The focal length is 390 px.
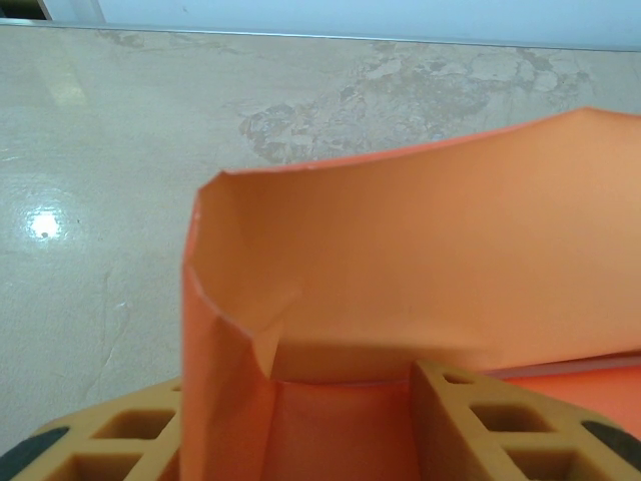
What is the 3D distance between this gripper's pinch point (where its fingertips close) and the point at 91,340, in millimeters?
201

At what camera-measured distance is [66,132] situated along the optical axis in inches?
12.87

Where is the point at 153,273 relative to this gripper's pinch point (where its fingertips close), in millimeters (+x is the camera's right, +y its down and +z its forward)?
(-111, -10, 170)

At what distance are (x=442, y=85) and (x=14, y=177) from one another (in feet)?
1.290

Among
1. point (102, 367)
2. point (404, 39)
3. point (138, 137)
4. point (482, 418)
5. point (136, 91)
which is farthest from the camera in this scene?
point (404, 39)

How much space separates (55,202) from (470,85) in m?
0.397

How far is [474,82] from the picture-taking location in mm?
409

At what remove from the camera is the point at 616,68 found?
17.55 inches

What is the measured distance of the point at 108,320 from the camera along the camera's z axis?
24.5 centimetres

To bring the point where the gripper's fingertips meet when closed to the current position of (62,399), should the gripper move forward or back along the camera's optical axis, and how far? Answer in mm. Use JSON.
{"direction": "forward", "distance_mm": 124}

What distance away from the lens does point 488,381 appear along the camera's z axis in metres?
0.078

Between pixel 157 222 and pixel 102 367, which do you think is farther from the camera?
pixel 157 222

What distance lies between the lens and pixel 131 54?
0.391 m

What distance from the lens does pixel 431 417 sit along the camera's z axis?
0.077 meters

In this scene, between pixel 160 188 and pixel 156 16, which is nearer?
pixel 160 188

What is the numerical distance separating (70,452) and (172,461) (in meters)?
0.016

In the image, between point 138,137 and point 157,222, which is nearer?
point 157,222

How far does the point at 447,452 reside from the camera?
2.69 inches

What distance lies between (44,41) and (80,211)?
0.232 m

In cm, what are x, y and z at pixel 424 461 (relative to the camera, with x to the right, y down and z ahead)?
(2.3, 4.8, 8.3)

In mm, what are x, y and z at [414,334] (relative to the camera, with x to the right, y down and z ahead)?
(23, 23, 92)

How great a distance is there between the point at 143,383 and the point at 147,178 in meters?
0.158

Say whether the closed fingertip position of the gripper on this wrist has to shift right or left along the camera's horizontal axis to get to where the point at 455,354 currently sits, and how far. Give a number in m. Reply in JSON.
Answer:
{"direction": "right", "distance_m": 0.032}

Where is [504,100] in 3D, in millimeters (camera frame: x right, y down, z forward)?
(193, -141, 397)

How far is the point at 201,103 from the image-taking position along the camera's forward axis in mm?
359

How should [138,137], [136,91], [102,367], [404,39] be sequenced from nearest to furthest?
[102,367] → [138,137] → [136,91] → [404,39]

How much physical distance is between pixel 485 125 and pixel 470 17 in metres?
0.218
